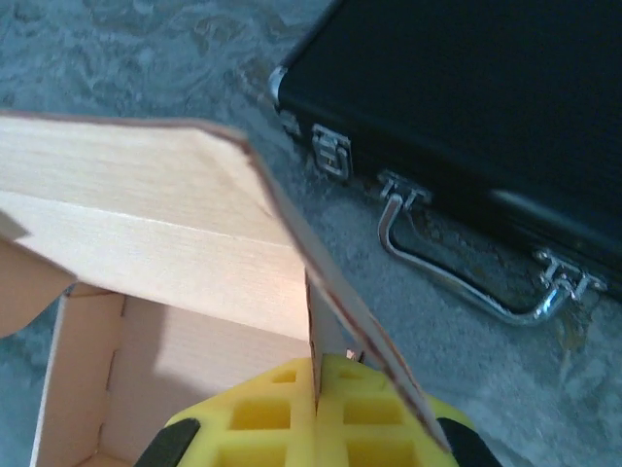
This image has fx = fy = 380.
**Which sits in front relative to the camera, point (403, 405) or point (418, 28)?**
point (403, 405)

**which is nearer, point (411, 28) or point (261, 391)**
point (261, 391)

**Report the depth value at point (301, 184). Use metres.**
0.269

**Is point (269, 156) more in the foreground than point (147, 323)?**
no

